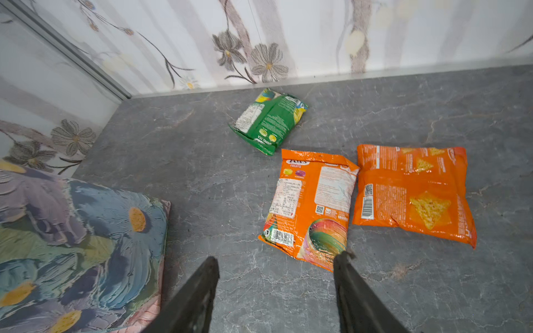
How far is the orange chip packet located at (x=415, y=190) from where the fingertips are? Report lengths in millimeters.
=> I estimate 257 millimeters.
left or right of the gripper, the fruit-sweet packet located at (x=314, y=207)?
=> The fruit-sweet packet located at (x=314, y=207)? right.
How far does the TCP still need to travel forward to reach the level of the fruit-sweet packet located at (x=314, y=207)? Report lengths in millimeters.
=> Around 166 millimeters forward.
